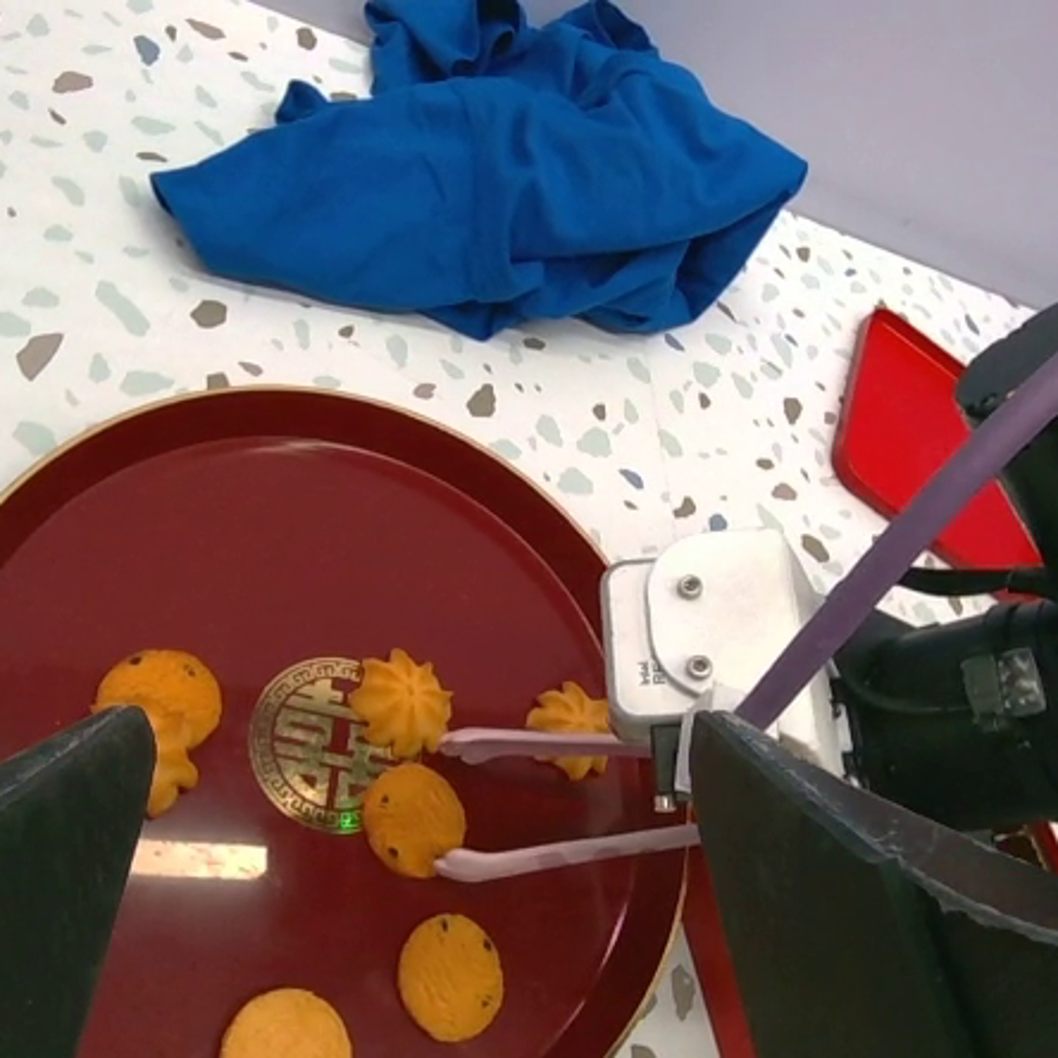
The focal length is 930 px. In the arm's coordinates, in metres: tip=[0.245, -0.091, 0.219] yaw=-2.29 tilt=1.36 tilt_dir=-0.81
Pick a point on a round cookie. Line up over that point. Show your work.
Round cookie: pixel (413, 820)
Where the gripper would land: (198, 920)
Error right in the picture ≈ 0.075 m
Error up in the picture ≈ 0.040 m
Picture right, in the arm's axes = (cos(yaw), sin(yaw)) = (cos(-2.29), sin(-2.29)) = (-0.659, -0.752)
Picture up, in the arm's axes = (-sin(yaw), cos(yaw)) = (0.752, -0.659)
Move = error right × picture right + error up × picture up = 0.075 × (-0.659, -0.752) + 0.040 × (0.752, -0.659) = (-0.019, -0.083) m
New position = tip + move = (0.245, -0.091) + (-0.019, -0.083) = (0.226, -0.174) m
Length of the move = √((-0.019)² + (-0.083)²) = 0.085 m
Lined up already (within 0.02 m)? 0.085 ≥ 0.02, so no
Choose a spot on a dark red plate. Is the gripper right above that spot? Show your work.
Dark red plate: pixel (48, 549)
Where the gripper would land: (198, 920)
Error right in the picture ≈ -0.073 m
Error up in the picture ≈ 0.127 m
Picture right, in the arm's axes = (cos(yaw), sin(yaw)) = (cos(-2.29), sin(-2.29)) = (-0.659, -0.752)
Picture up, in the arm's axes = (-sin(yaw), cos(yaw)) = (0.752, -0.659)
Move = error right × picture right + error up × picture up = -0.073 × (-0.659, -0.752) + 0.127 × (0.752, -0.659) = (0.144, -0.029) m
New position = tip + move = (0.245, -0.091) + (0.144, -0.029) = (0.389, -0.120) m
Length of the move = √(0.144² + (-0.029)²) = 0.147 m
Lined up (within 0.02 m)? 0.147 ≥ 0.02, so no
